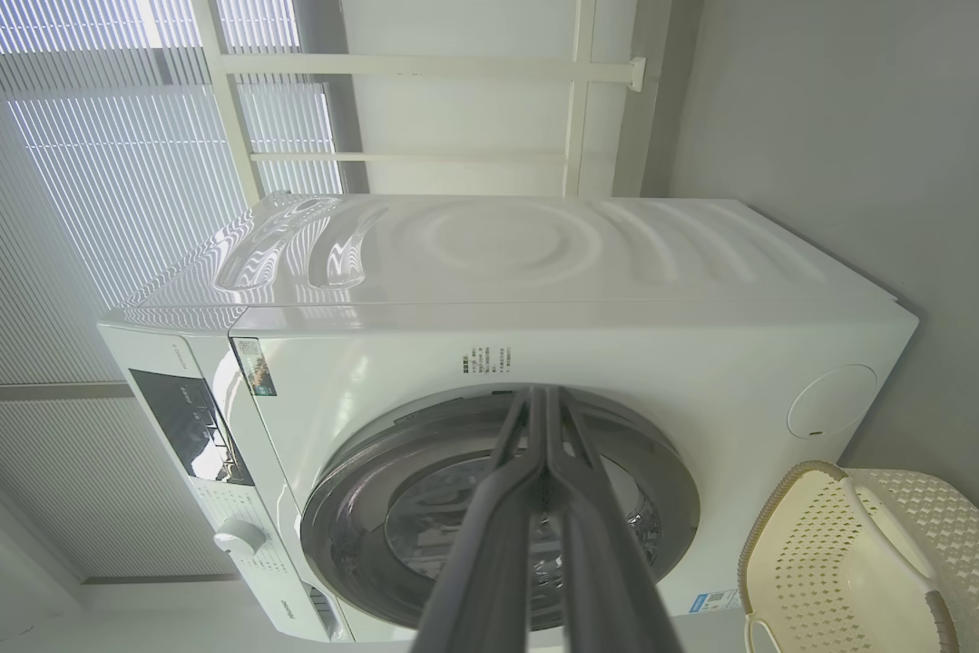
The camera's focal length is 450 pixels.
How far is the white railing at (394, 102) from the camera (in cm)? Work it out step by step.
Actual span: about 92.2 cm
Edge pixels: (216, 102), (586, 102)
Span in pixels = 586 - 216 = 370 px
Depth = focal length * actual span / span in pixels = 450 * 92.2 / 370 = 112.1 cm
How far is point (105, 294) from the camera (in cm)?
144.2
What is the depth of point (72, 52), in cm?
112.0
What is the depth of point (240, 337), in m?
0.398
